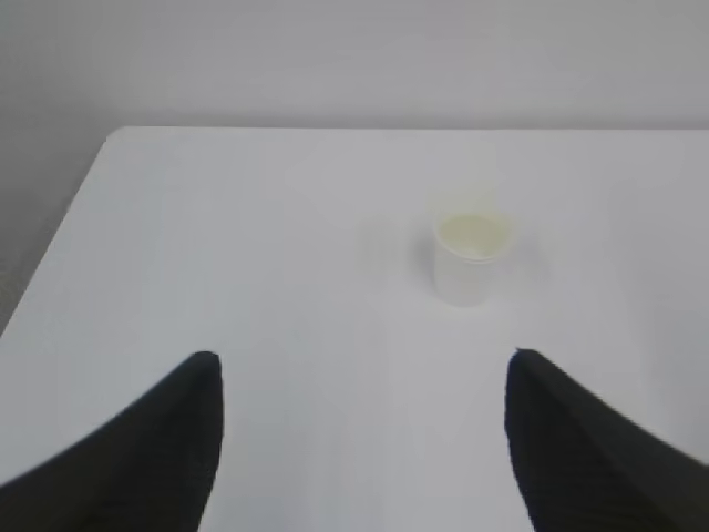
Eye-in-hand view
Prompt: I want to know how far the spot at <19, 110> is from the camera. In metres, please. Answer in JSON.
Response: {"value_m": 0.734}

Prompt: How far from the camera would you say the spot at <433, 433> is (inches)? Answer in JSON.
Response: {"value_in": 17.2}

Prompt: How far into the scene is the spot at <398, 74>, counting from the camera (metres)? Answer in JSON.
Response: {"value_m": 0.666}

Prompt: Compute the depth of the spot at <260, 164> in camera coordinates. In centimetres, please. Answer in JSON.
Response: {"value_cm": 65.9}

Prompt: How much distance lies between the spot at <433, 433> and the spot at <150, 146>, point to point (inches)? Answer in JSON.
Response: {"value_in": 19.2}

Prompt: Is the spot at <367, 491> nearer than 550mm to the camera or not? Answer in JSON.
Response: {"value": true}

